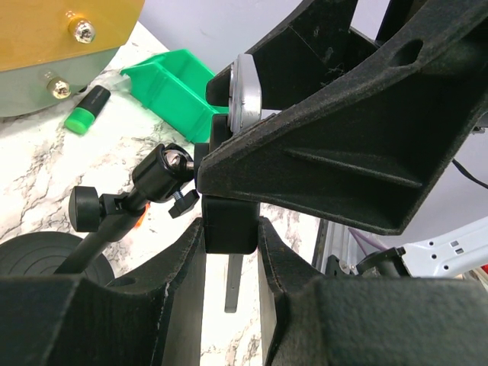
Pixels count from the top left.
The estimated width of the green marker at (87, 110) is 0.027 meters.
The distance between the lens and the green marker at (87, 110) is 0.393 meters.
